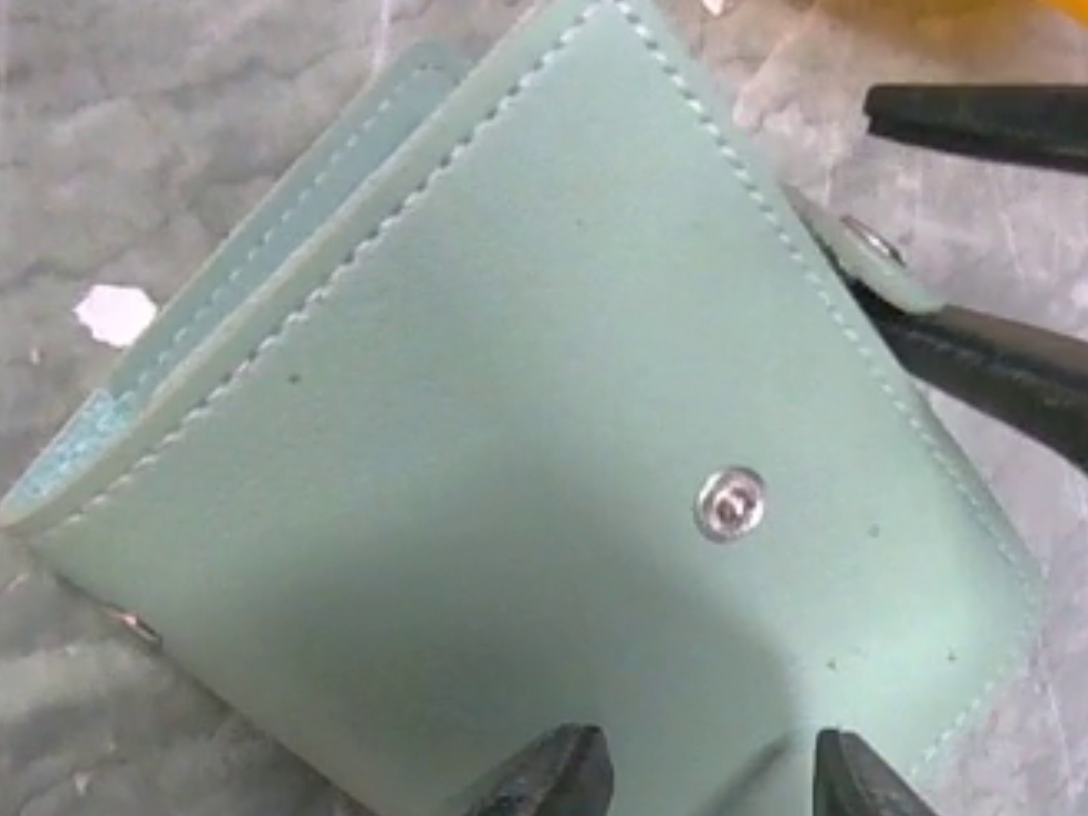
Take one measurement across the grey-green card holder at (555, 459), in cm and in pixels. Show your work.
Actual size ≈ 8.6 cm
Edge pixels: (322, 774), (839, 226)
Apparent size = √((839 − 322)² + (774 − 226)²) = 753 px
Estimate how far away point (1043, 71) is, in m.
0.239
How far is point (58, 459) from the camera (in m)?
0.126
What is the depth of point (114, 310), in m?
0.133
